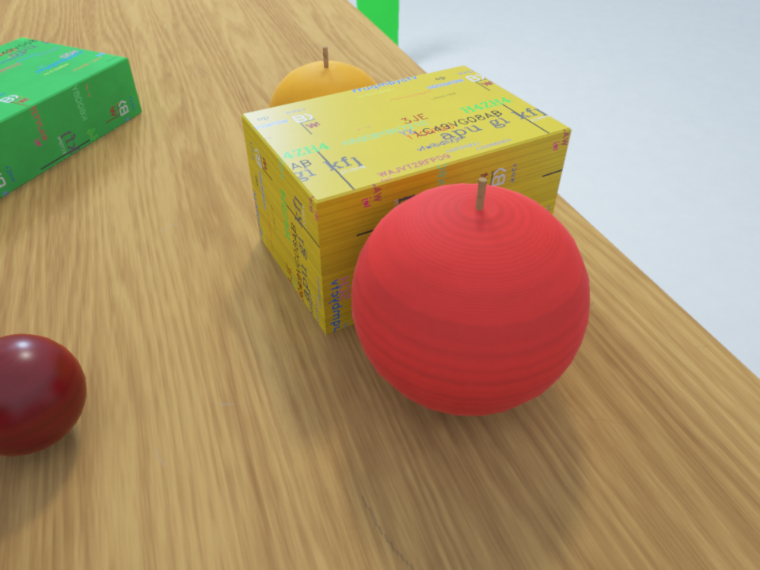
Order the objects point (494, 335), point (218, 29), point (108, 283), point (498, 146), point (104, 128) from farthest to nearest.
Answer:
point (218, 29)
point (104, 128)
point (108, 283)
point (498, 146)
point (494, 335)

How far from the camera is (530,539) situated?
189 mm

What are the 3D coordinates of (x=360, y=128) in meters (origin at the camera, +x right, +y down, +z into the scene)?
(-0.008, -0.064, 0.252)

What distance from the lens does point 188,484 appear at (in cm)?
20.3

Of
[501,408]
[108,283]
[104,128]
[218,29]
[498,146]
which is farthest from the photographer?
[218,29]

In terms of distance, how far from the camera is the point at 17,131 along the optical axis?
0.328m

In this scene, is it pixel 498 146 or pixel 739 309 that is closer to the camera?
pixel 498 146

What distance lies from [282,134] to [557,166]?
0.380 feet

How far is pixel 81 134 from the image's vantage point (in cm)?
36.8

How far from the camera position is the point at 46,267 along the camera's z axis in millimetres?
287

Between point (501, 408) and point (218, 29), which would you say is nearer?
point (501, 408)

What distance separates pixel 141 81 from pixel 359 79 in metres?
0.215

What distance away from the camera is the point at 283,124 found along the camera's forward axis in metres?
0.254

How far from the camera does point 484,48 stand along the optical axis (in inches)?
106.69

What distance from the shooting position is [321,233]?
8.67 inches

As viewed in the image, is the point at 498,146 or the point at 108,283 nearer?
the point at 498,146

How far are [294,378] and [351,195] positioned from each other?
74 millimetres

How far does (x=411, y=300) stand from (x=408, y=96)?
128 millimetres

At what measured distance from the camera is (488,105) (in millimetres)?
268

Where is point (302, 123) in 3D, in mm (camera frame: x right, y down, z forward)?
(-32, -67, 255)

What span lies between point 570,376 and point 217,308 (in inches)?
5.83

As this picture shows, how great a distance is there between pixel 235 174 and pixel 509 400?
0.222 meters

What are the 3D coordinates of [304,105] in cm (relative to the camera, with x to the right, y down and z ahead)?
(-3.3, -7.8, 26.8)
